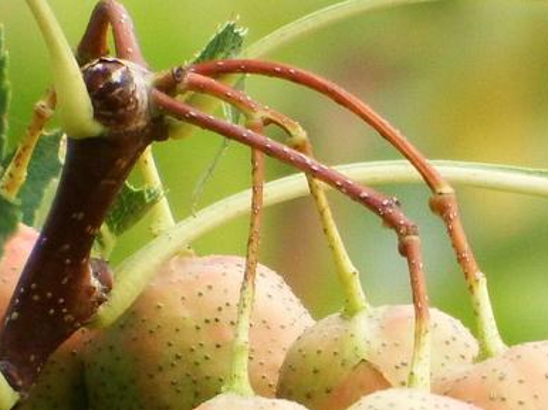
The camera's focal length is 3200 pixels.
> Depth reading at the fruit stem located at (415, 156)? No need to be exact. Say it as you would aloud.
Six inches
